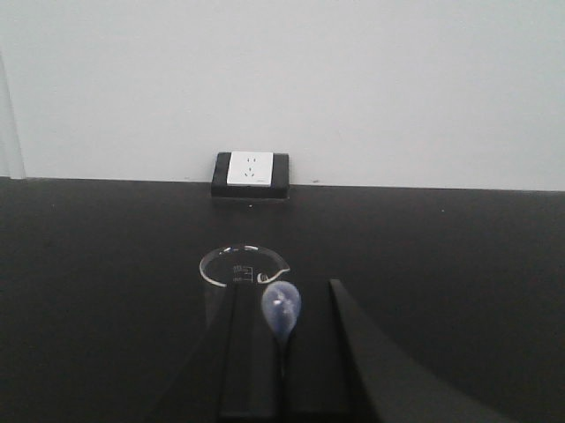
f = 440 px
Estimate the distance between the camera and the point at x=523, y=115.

Estimated at 824 mm.

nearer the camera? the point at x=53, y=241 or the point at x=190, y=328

The point at x=190, y=328.

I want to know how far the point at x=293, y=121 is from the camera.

Depth: 863 mm.

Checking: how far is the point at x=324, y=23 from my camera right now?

It's about 796 mm away.

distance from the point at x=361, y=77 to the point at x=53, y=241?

They're about 597 mm apart.

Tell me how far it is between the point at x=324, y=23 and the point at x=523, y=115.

The distance is about 409 mm.

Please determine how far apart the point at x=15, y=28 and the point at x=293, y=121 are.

They're about 559 mm apart.

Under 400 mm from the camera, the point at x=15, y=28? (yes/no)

No.

